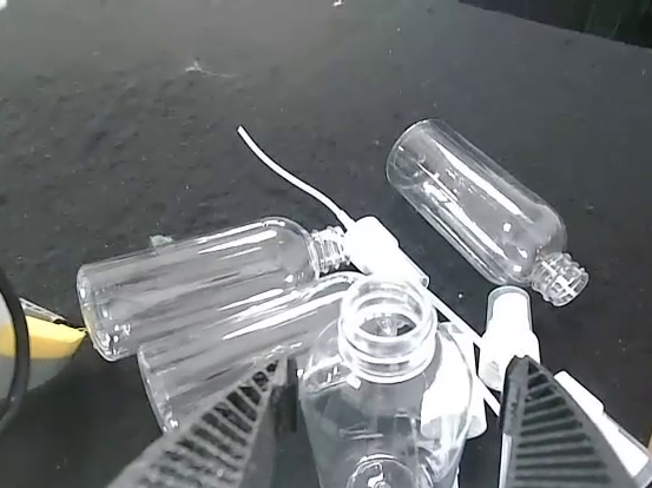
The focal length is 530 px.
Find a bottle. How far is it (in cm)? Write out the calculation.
Location: (499, 224)
Opposite edges: (404, 132), (573, 296)
Size in the image = √((573 − 404)² + (296 − 132)²) = 235 px
Actual size ≈ 11.0 cm
Distance from the camera = focal length × actual size ÷ size in the image = 530 × 11.0 ÷ 235 = 24.8 cm
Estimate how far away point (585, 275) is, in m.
0.216
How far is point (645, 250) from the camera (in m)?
0.245
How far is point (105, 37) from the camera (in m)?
0.391
